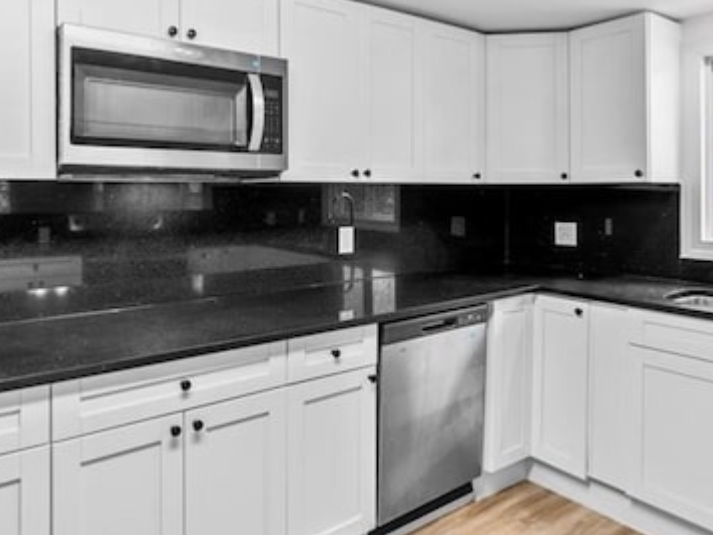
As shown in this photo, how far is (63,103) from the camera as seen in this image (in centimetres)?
177

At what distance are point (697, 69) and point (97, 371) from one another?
2904mm

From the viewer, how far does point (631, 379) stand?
2547mm

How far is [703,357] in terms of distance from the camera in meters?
2.31

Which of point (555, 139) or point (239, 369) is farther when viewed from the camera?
point (555, 139)

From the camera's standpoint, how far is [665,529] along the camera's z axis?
2527mm

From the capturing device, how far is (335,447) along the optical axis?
2176mm

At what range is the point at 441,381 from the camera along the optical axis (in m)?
2.51

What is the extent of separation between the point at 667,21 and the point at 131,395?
2.84 metres

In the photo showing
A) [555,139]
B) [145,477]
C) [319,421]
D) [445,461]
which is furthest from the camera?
[555,139]

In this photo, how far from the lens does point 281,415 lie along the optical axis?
6.57 feet

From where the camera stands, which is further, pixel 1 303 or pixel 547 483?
pixel 547 483

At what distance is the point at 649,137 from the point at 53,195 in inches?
100

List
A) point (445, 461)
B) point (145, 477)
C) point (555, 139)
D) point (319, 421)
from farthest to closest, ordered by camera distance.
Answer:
point (555, 139) → point (445, 461) → point (319, 421) → point (145, 477)

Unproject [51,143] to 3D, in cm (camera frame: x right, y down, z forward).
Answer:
(-94, -39, 181)

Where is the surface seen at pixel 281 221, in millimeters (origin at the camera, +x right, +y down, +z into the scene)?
(-341, -213, 2697)

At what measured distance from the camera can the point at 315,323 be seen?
2.07 metres

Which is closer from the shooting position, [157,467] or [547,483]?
[157,467]

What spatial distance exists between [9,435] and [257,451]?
2.39 ft

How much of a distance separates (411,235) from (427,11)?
114 centimetres

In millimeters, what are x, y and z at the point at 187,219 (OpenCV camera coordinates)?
(-683, -198, 2396)

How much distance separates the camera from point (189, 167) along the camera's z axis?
2001 mm

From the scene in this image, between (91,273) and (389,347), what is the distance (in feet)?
3.71
